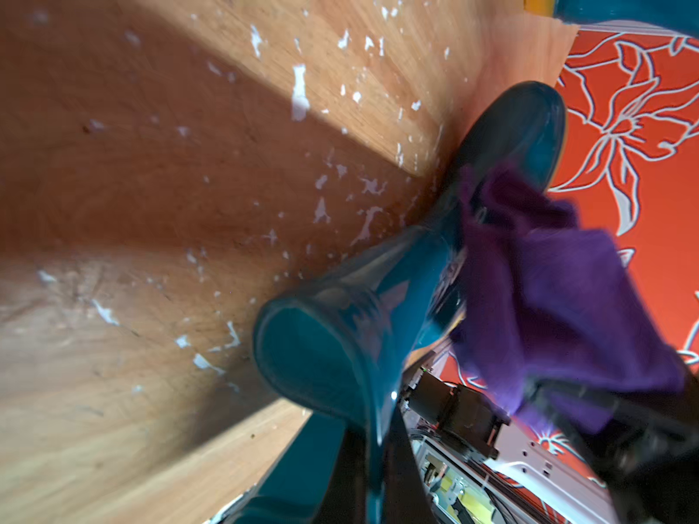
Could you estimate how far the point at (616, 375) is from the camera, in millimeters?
Estimated at 153 millimeters.
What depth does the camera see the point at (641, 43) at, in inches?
It's about 22.0 inches away.
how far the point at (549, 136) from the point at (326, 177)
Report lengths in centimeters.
~21.1 centimeters
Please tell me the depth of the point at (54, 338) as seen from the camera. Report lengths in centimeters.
Around 9.1 centimeters.
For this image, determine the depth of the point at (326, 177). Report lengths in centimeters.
It's about 15.1 centimeters away.
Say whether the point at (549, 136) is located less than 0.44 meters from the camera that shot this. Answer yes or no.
yes
